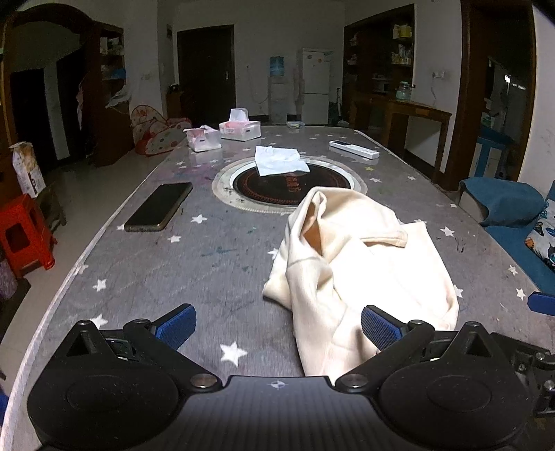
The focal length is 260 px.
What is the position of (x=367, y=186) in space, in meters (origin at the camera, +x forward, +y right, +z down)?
(0.490, 0.179, -0.116)

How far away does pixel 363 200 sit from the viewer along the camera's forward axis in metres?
0.336

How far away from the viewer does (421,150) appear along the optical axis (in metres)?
2.443

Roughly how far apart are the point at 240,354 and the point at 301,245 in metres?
0.108

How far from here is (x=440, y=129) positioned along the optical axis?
6.533 ft

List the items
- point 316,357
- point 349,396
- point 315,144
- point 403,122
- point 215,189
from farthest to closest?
point 403,122 > point 315,144 > point 215,189 > point 316,357 > point 349,396

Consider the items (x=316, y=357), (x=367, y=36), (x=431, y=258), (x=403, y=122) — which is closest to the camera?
(x=316, y=357)

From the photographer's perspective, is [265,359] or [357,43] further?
[357,43]

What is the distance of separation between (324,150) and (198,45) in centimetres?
457.1

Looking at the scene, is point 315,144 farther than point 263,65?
No

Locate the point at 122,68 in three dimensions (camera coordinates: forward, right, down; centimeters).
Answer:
(271.1, -241.2, -269.5)

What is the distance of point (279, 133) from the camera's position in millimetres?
874

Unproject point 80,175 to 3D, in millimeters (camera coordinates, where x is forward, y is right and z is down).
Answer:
(2720, -2773, -967)

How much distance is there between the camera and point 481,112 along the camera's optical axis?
1657 mm

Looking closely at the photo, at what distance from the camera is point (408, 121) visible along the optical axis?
2.551m

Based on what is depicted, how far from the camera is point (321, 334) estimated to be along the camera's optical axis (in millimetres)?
167

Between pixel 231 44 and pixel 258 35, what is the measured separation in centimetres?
51.2

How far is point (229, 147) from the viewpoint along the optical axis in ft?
2.359

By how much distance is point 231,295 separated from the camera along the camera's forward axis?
0.262m

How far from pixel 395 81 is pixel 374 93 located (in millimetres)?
982

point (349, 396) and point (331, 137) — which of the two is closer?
point (349, 396)

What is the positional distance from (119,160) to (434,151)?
399.7cm

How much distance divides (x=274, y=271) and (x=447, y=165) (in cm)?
257.3
